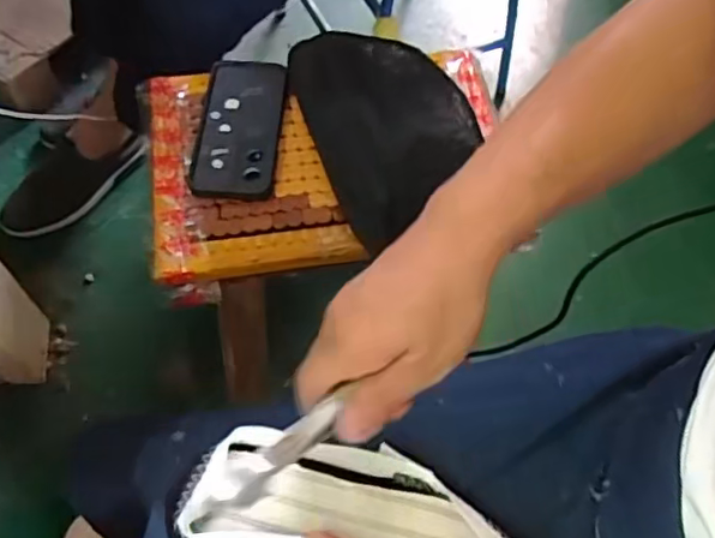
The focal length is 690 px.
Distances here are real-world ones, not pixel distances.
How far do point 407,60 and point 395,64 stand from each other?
0.014 meters

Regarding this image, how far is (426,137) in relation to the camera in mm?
628

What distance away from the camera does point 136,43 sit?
95.8cm

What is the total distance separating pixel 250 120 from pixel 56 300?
603 millimetres

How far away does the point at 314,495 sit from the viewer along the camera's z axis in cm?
41.4

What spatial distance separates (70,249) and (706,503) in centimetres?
108.7

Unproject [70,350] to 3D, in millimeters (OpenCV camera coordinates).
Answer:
(-446, 126, 1074)

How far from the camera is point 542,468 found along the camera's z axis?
43.5 cm

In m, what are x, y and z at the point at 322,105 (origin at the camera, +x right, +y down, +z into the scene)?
(-0.033, -0.151, 0.636)

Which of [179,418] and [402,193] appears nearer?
[179,418]

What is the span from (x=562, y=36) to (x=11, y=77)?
3.834 feet

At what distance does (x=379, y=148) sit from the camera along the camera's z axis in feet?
2.025

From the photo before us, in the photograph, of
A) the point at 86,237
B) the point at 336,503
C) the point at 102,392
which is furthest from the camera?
the point at 86,237

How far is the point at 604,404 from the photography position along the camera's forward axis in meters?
0.440

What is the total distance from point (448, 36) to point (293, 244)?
3.499 feet

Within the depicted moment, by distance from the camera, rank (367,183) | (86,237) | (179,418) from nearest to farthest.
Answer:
(179,418) → (367,183) → (86,237)

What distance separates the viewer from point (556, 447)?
1.435 feet

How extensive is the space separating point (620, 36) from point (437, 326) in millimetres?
194

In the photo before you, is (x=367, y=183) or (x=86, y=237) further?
(x=86, y=237)

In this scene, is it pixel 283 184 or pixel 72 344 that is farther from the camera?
pixel 72 344

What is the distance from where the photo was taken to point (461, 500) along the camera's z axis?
424 millimetres

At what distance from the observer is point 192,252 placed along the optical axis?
62.5 centimetres

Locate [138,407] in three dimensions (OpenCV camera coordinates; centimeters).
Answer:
(-32.5, 20.6, 102.8)
